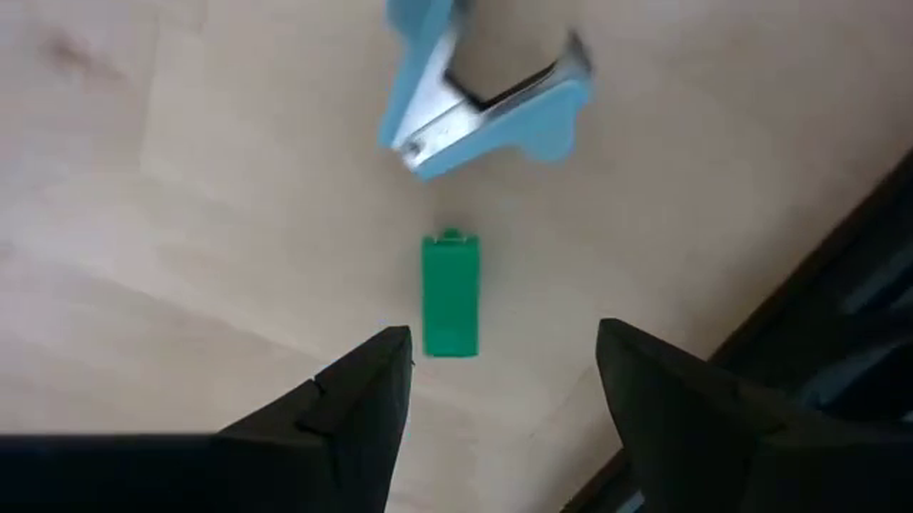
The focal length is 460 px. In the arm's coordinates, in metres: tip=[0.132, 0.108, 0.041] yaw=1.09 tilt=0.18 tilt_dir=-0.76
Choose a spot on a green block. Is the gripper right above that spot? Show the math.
Green block: pixel (448, 250)
Where the gripper would land: (499, 243)
Gap right in the picture ≈ -0.015 m
Gap up in the picture ≈ 0.006 m
Picture right, in the arm's axes = (cos(yaw), sin(yaw)) = (cos(1.09), sin(1.09)) = (0.462, 0.887)
Picture up, in the arm's axes = (-sin(yaw), cos(yaw)) = (-0.887, 0.462)
Move = gap right × picture right + gap up × picture up = -0.015 × (0.462, 0.887) + 0.006 × (-0.887, 0.462) = (-0.012, -0.011) m
Target = tip + move = (0.132, 0.108) + (-0.012, -0.011) = (0.120, 0.097) m
Distance to move = √((-0.012)² + (-0.011)²) = 0.016 m
Lined up (within 0.02 m)? 0.016 < 0.02, so yes
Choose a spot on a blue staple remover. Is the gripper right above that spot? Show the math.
Blue staple remover: pixel (445, 127)
Where the gripper would land: (499, 243)
Gap right in the picture ≈ -0.016 m
Gap up in the picture ≈ 0.041 m
Picture right, in the arm's axes = (cos(yaw), sin(yaw)) = (cos(1.09), sin(1.09)) = (0.462, 0.887)
Picture up, in the arm's axes = (-sin(yaw), cos(yaw)) = (-0.887, 0.462)
Move = gap right × picture right + gap up × picture up = -0.016 × (0.462, 0.887) + 0.041 × (-0.887, 0.462) = (-0.044, 0.005) m
Target = tip + move = (0.132, 0.108) + (-0.044, 0.005) = (0.088, 0.113) m
Distance to move = √((-0.044)² + 0.005²) = 0.044 m
Lined up (within 0.02 m)? 0.044 ≥ 0.02, so no
